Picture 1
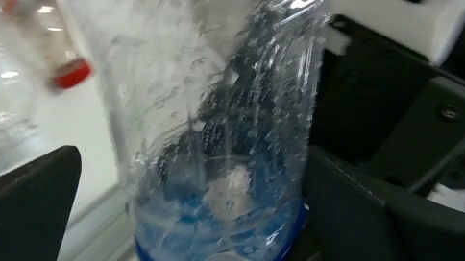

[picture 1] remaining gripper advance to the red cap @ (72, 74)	19.5 cm
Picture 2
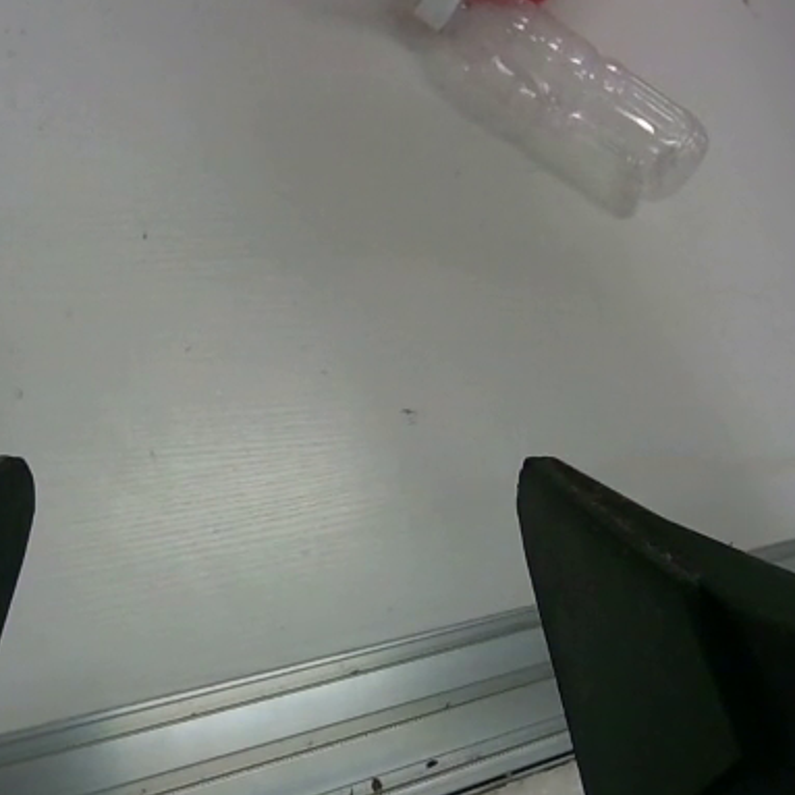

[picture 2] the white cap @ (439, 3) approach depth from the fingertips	42.3 cm
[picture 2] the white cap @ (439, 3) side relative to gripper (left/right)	right
